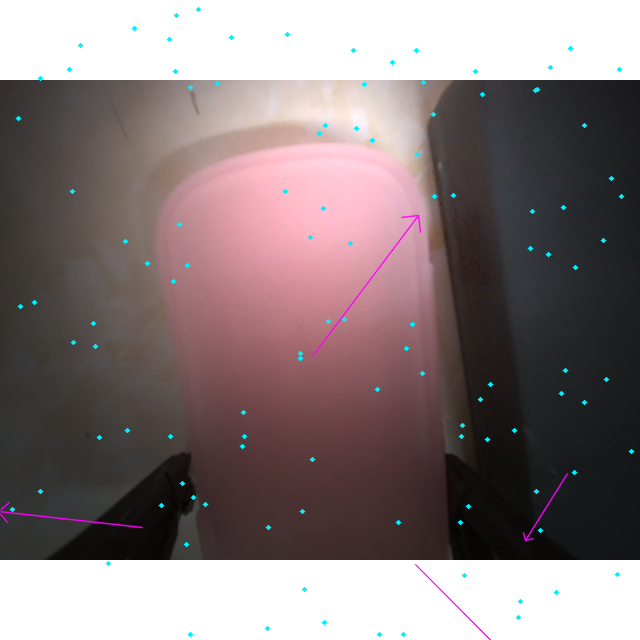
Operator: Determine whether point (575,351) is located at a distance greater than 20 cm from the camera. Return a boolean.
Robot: false
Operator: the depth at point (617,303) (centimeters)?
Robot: 7 cm
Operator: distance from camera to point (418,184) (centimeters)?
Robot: 9 cm
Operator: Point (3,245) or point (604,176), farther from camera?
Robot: point (3,245)
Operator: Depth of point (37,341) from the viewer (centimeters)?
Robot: 9 cm
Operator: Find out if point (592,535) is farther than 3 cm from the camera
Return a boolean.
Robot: true
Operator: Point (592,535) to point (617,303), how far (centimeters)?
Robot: 6 cm
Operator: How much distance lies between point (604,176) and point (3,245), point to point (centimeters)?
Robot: 17 cm
